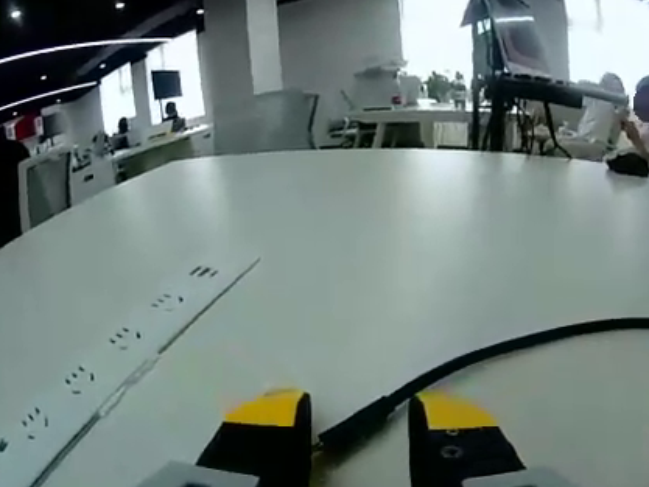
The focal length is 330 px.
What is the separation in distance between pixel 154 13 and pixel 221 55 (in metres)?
1.484

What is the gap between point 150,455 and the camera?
0.339ft

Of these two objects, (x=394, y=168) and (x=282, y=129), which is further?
(x=282, y=129)

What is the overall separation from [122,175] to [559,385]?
2.581 meters

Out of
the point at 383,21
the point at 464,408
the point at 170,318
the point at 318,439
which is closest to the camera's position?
the point at 464,408

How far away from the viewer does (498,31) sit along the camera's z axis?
0.455 metres

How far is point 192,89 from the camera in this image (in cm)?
442.2

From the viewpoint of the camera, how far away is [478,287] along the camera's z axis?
18.5 cm

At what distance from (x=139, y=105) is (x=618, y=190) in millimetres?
6036

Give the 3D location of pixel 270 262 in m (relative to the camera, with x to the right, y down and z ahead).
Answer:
(-0.041, 0.014, 0.248)

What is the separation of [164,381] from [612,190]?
51.2cm

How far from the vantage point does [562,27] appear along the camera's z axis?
2695 mm

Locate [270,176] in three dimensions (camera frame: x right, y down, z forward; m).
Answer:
(-0.086, -0.103, 0.501)

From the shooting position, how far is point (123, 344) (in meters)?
0.169

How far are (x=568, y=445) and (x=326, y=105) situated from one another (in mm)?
4141

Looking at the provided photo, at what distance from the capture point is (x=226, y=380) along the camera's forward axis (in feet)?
0.472

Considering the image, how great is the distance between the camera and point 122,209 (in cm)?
46.6

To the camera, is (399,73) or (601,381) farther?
(399,73)

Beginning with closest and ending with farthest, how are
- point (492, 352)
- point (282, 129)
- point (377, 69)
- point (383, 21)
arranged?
point (492, 352) < point (282, 129) < point (377, 69) < point (383, 21)

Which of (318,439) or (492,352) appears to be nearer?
(318,439)

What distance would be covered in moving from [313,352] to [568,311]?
0.145 metres

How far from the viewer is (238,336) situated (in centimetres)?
17.3

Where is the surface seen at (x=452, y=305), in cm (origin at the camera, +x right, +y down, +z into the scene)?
(7.2, 3.6, 17.5)
